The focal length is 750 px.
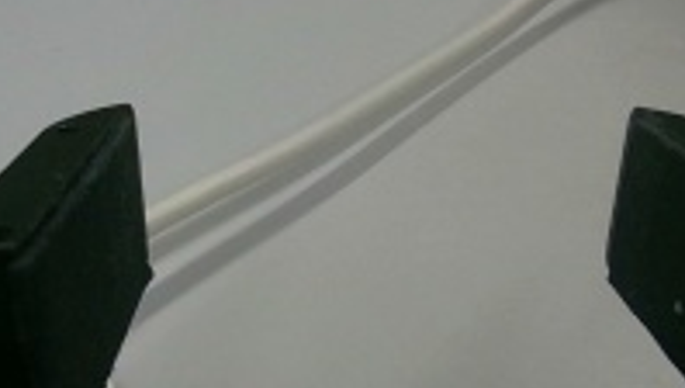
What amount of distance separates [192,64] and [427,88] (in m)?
0.090

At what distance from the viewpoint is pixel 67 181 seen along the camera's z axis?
0.083 m

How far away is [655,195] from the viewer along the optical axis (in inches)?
3.86

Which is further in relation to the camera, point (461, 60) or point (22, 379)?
point (461, 60)

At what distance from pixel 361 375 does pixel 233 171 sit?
0.215 feet

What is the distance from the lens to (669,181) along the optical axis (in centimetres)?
9.5

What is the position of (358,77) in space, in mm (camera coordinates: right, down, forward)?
(6, -43, 280)

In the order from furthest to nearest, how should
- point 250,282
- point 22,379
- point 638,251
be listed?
point 250,282 > point 638,251 > point 22,379

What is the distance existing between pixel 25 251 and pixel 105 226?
18 mm

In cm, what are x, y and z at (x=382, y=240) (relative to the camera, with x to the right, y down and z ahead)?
(1.1, 1.3, 21.6)

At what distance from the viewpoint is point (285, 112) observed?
264 millimetres

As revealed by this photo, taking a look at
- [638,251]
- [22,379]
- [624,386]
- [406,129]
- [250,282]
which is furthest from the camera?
[406,129]

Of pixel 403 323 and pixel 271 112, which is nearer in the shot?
pixel 403 323

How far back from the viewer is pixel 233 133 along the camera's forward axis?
0.254m

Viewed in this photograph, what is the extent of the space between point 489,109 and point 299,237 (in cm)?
9.1

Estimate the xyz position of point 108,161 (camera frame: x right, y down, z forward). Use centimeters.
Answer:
(-2.9, -0.4, 9.2)

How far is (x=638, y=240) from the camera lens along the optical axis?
103mm

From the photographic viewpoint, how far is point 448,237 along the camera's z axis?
21.7cm

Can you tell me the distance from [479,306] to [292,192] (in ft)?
0.222

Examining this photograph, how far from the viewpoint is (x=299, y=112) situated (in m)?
0.264

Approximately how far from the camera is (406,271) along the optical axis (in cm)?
20.7

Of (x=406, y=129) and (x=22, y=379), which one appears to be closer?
(x=22, y=379)

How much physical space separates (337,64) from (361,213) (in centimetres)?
8.3
